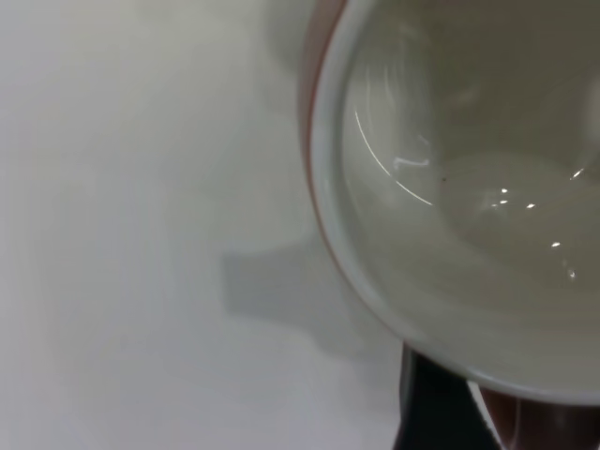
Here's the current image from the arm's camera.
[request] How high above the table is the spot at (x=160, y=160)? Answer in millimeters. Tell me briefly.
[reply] It's 0 mm up.
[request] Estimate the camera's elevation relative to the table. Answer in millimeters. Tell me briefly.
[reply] It's 189 mm up.
